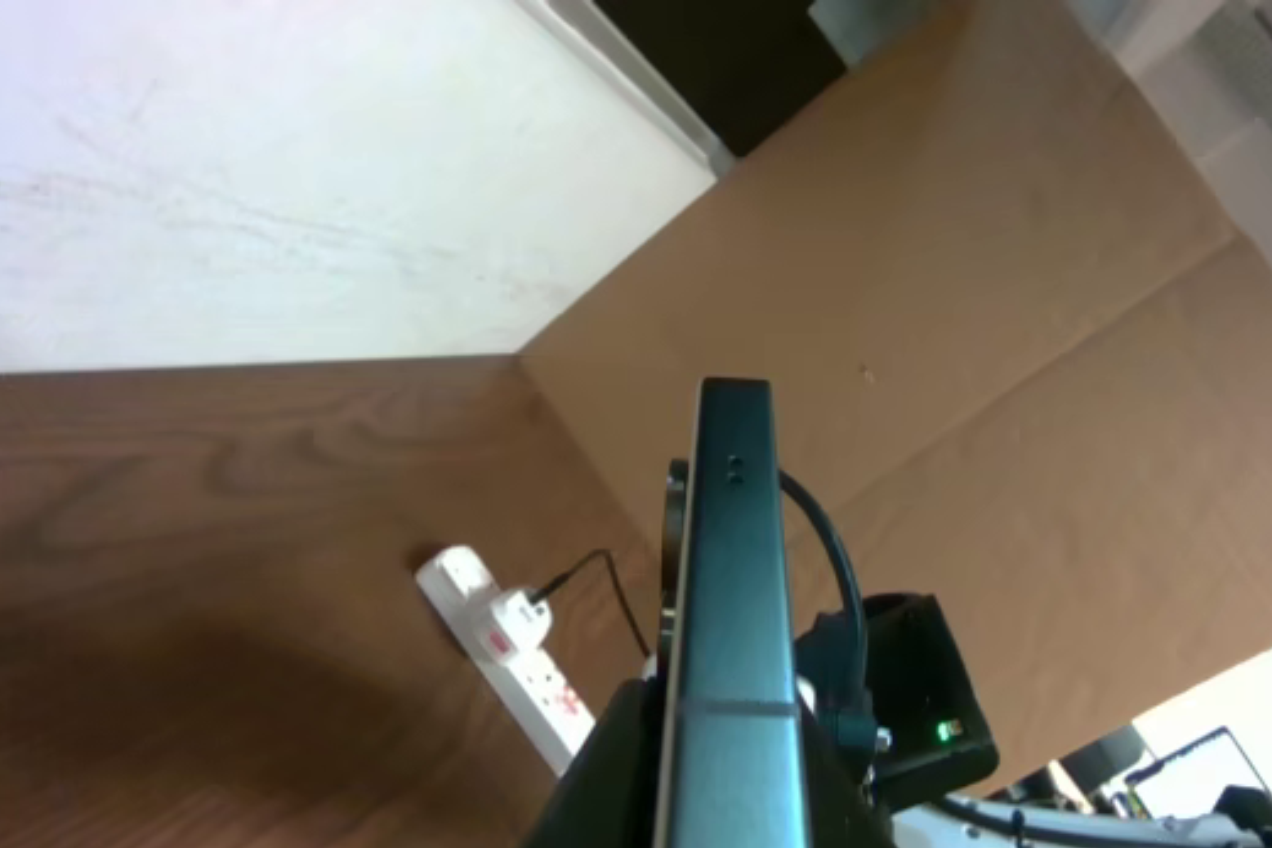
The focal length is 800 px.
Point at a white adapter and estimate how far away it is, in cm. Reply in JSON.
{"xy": [496, 621], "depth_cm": 61.3}
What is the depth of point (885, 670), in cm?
27.9
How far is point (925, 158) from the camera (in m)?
0.89
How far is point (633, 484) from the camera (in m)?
1.05
